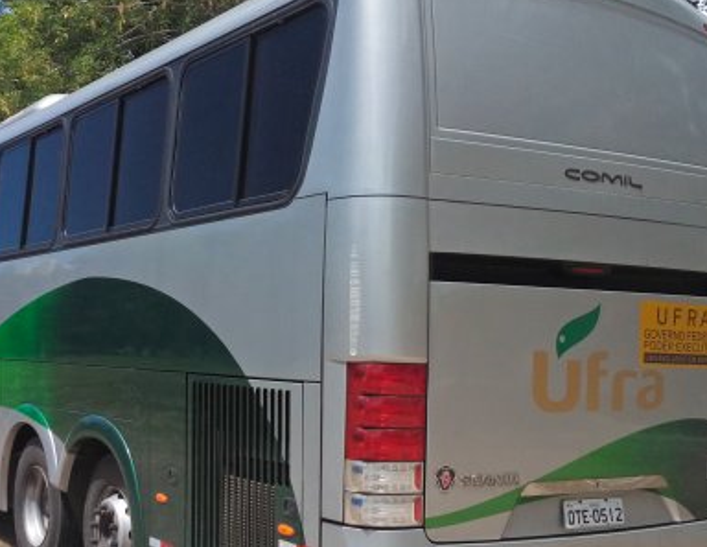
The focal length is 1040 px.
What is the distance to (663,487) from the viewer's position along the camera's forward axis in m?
5.18

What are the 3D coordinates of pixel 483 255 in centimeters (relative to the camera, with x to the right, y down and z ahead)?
(57, -8, 463)

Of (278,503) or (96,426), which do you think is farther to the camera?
(96,426)

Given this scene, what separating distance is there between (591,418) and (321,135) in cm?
182

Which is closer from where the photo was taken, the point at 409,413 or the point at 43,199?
the point at 409,413

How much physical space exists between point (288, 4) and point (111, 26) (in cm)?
783

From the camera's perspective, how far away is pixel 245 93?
17.3 ft

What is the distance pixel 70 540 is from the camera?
6984 millimetres

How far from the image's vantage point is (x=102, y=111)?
6.74 metres

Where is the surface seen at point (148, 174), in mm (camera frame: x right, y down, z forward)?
(-1195, -578, 6062)

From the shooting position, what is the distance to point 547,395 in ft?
15.7

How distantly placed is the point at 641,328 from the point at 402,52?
1.80m

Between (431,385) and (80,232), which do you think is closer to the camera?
(431,385)

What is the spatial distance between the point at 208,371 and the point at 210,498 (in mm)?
637

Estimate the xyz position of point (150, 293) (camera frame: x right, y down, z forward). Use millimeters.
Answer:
(-1147, 114, 5836)

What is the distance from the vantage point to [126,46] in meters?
12.9

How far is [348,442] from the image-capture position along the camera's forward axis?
4.30m

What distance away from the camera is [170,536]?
547 cm

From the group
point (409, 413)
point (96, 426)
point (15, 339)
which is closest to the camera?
point (409, 413)

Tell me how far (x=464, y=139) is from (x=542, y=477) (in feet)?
5.11

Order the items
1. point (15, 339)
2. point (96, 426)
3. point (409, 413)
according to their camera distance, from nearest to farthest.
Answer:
point (409, 413)
point (96, 426)
point (15, 339)

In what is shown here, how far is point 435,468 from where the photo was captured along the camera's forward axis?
4393 mm

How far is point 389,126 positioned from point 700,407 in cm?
227
